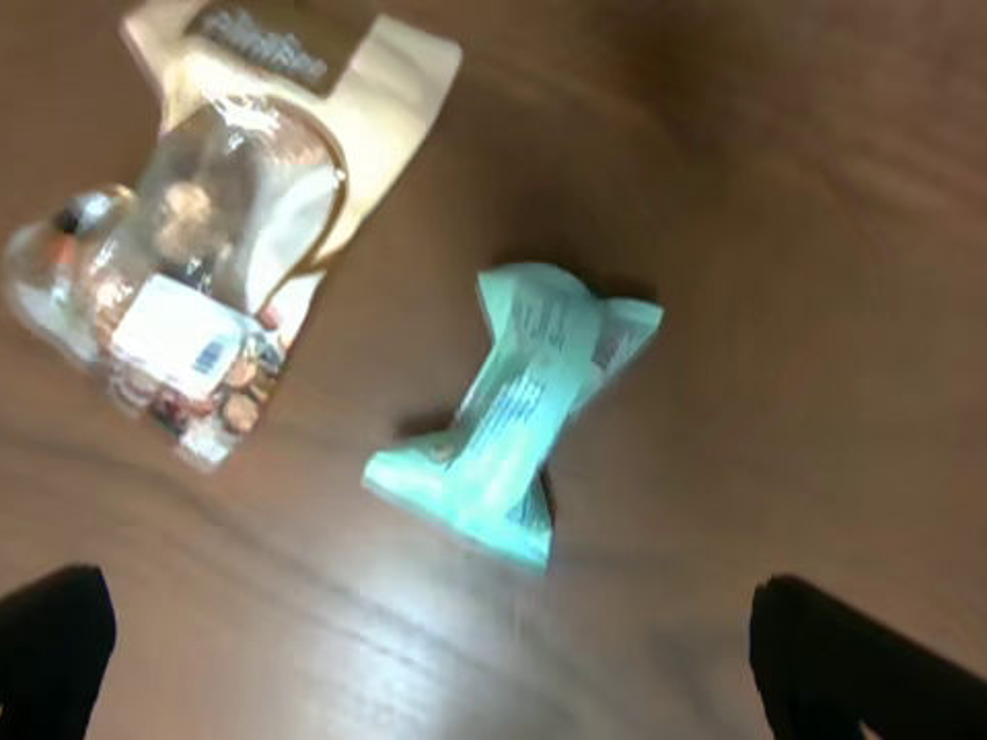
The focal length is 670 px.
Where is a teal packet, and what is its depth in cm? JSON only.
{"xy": [459, 473], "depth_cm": 27.8}
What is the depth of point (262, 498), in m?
0.32
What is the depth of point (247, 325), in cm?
31.1
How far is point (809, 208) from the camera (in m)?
0.30
